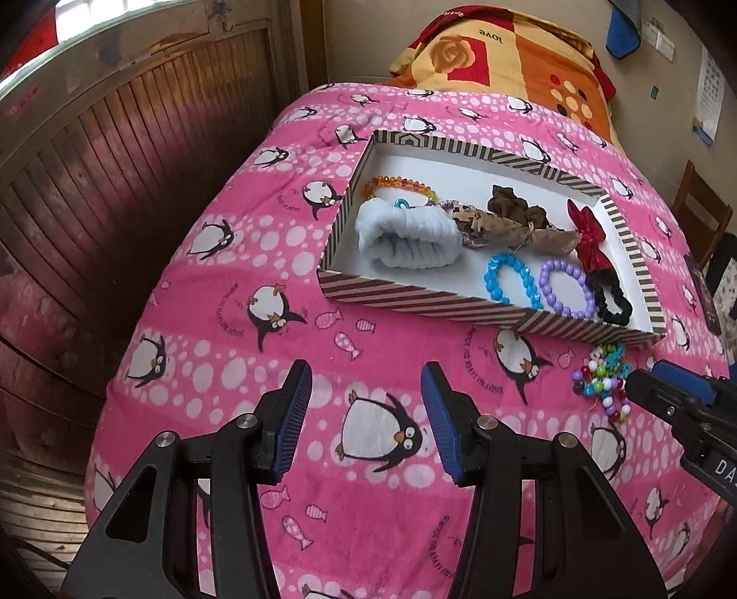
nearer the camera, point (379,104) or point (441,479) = point (441,479)
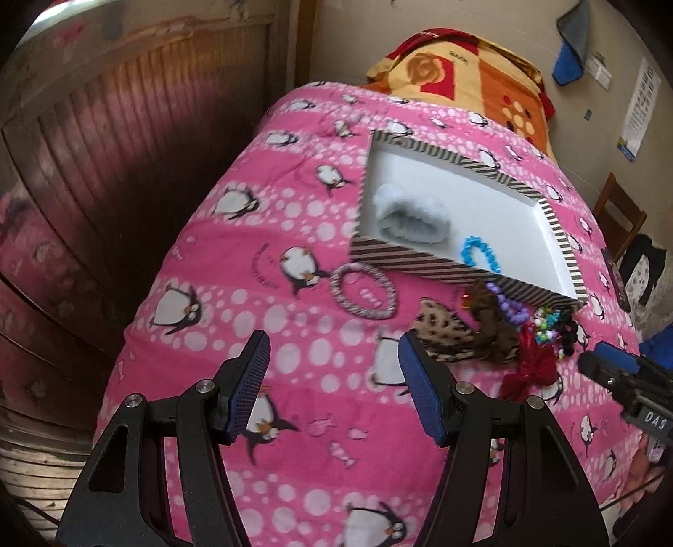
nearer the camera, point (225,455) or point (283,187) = point (225,455)
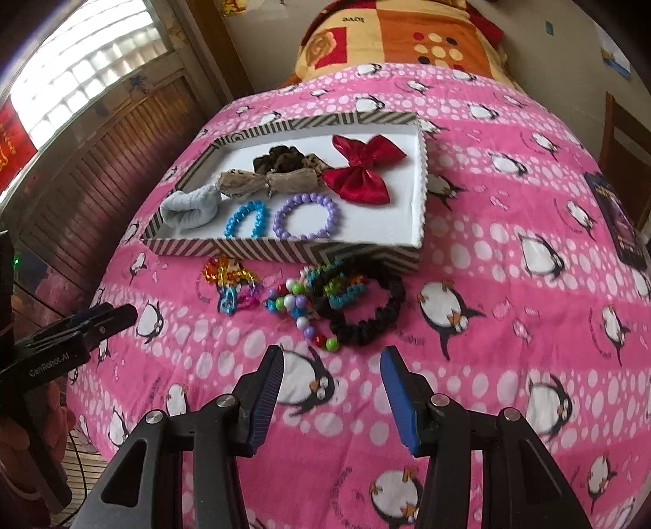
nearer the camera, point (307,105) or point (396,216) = point (396,216)
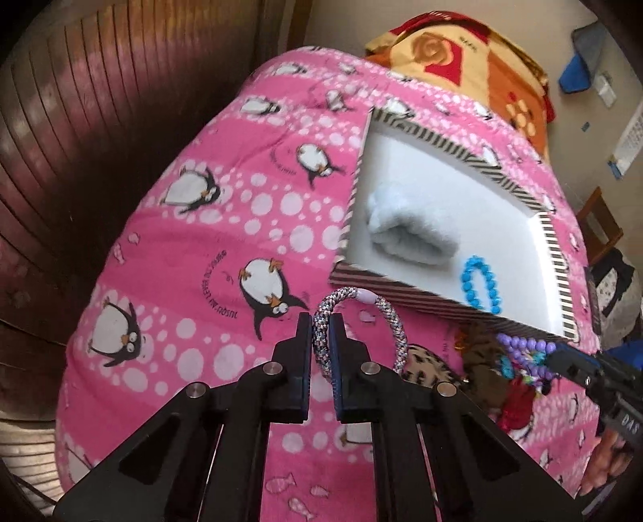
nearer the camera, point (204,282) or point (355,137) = point (204,282)
